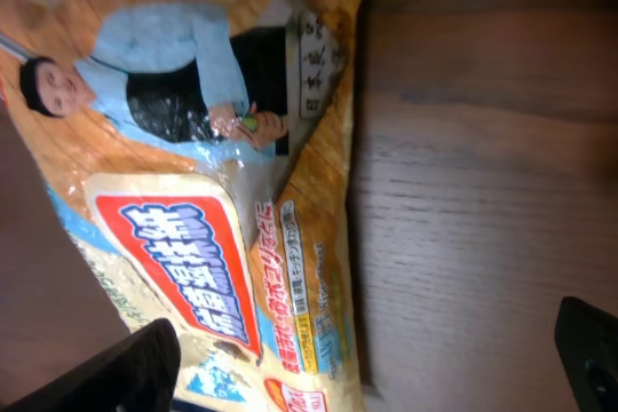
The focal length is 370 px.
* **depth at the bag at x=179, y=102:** 0.096 metres
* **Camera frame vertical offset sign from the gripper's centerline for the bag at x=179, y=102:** Up
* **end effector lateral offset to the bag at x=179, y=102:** 0.046 metres to the left
